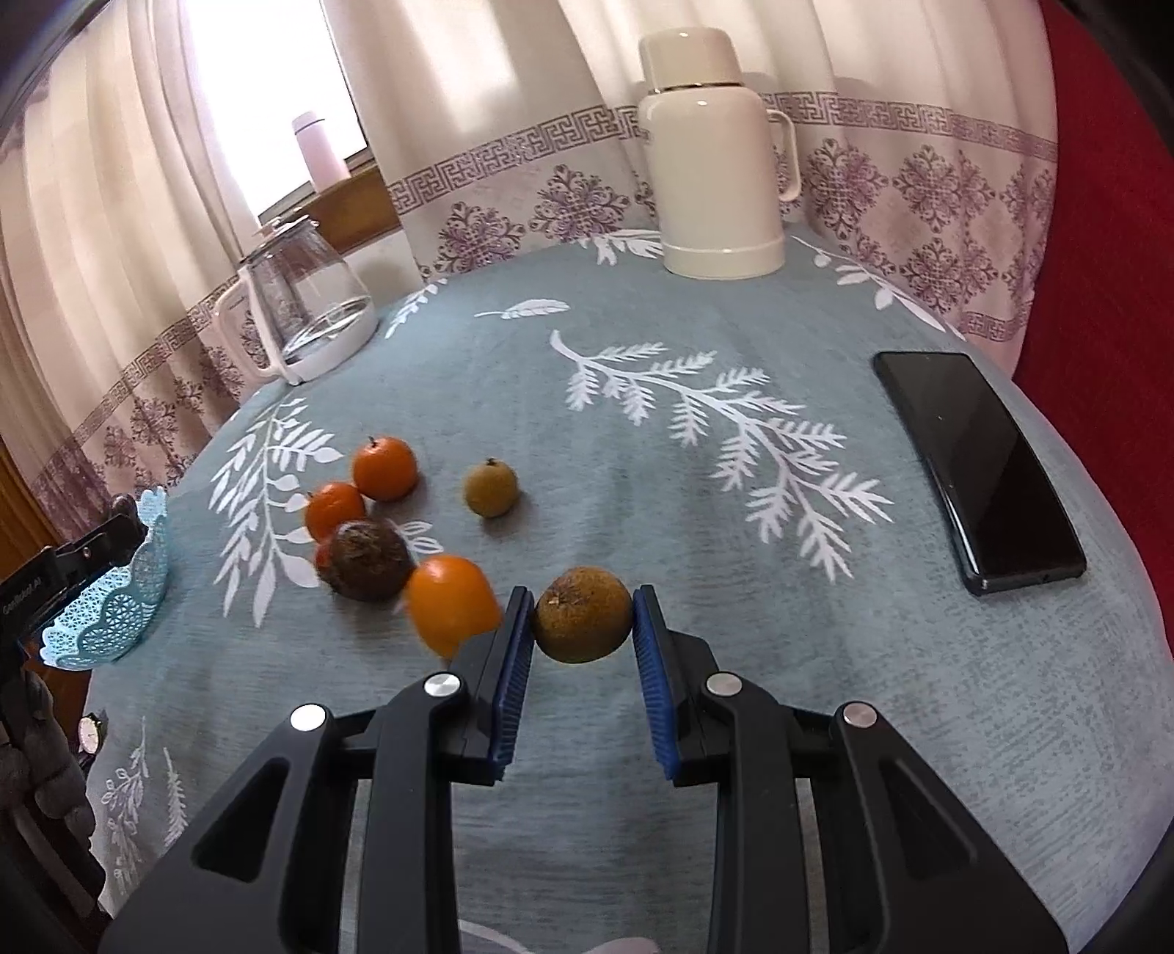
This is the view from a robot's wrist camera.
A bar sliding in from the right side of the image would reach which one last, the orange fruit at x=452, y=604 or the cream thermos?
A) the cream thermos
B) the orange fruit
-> B
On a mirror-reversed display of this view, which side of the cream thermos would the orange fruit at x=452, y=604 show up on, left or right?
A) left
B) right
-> B
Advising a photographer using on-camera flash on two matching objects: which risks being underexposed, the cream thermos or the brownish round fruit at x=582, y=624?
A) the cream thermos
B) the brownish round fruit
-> A
